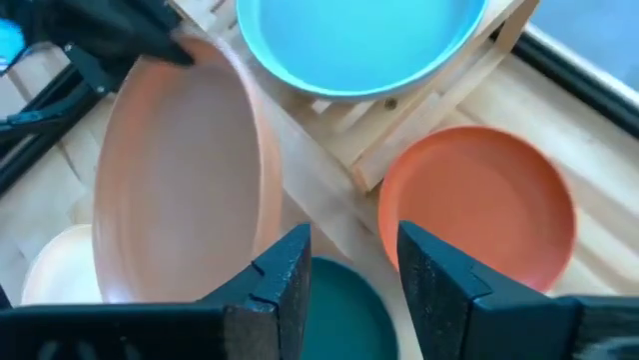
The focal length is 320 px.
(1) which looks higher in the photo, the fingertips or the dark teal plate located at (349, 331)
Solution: The fingertips.
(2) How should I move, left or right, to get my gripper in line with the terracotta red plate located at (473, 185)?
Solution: Right.
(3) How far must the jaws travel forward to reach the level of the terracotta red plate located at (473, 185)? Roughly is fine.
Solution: 246 mm.
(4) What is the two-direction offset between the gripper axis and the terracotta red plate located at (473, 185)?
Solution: 158 mm to the right, 79 mm down.
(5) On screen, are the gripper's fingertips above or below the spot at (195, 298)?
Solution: Above.
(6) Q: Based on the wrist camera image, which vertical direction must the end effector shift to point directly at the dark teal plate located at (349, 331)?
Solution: Down.
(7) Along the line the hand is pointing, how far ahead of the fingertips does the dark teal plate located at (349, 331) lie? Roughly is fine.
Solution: 183 mm.
